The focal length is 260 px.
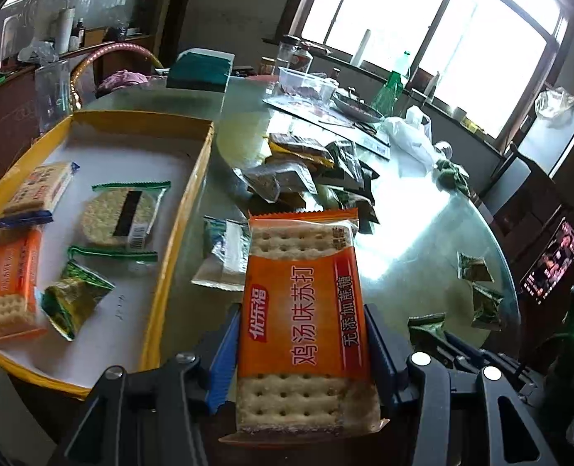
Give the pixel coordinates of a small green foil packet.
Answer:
(72, 300)

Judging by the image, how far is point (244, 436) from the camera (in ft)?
0.236

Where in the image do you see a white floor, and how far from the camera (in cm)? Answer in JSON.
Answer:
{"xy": [133, 290], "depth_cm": 15.7}

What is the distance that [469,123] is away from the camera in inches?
49.49

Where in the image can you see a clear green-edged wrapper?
[119, 219]

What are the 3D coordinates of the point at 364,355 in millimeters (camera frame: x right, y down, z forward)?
(29, 47, 87)

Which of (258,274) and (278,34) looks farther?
(278,34)

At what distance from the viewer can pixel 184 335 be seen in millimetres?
165

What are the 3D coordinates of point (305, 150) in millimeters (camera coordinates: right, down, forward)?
(21, -95, 284)

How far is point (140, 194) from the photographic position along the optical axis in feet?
0.660

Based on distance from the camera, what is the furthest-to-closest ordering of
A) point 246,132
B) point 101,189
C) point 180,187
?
point 246,132
point 180,187
point 101,189

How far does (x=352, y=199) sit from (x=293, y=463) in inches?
10.57

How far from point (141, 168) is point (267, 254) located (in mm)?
216

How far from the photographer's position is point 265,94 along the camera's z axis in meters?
0.575

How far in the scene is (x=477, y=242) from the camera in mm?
426

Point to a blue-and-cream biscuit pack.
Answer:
[36, 192]

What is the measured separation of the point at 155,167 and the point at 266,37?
160.6cm

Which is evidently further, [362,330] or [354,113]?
[354,113]

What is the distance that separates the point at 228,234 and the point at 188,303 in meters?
0.064

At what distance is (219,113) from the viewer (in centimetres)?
43.0

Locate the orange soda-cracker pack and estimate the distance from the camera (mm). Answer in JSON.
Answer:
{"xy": [305, 316], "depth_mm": 99}

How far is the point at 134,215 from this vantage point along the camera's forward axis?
183mm
